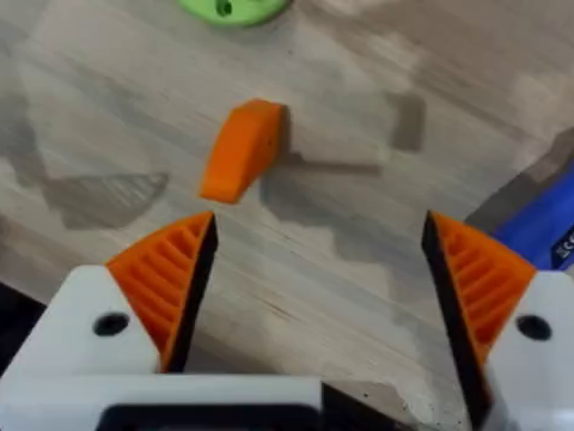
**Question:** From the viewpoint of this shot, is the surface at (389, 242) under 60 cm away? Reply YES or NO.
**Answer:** YES.

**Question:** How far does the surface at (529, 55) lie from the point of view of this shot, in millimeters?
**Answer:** 252 mm.

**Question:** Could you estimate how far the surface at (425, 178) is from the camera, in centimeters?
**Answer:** 29 cm.

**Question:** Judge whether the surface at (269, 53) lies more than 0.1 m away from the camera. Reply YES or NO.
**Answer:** YES.

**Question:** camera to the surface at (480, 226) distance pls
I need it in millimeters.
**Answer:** 298 mm.

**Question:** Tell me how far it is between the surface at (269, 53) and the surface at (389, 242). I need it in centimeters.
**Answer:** 16 cm.

